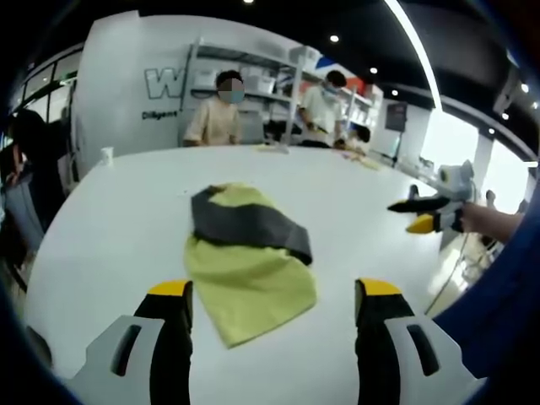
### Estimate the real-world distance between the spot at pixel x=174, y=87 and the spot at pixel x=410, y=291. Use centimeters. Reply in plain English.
The Euclidean distance from the spot at pixel x=174, y=87 to the spot at pixel x=410, y=291 measures 296.4 centimeters.

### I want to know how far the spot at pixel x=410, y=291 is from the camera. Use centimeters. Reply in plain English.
In camera coordinates, the spot at pixel x=410, y=291 has a depth of 26.4 centimeters.

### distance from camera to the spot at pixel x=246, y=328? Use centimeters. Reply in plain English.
The spot at pixel x=246, y=328 has a depth from the camera of 19.3 centimeters.

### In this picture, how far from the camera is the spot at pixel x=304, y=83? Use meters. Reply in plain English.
The estimated depth of the spot at pixel x=304, y=83 from the camera is 2.659 meters.

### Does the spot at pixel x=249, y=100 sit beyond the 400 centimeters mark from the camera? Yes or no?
no

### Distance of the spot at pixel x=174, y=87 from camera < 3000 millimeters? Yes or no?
yes

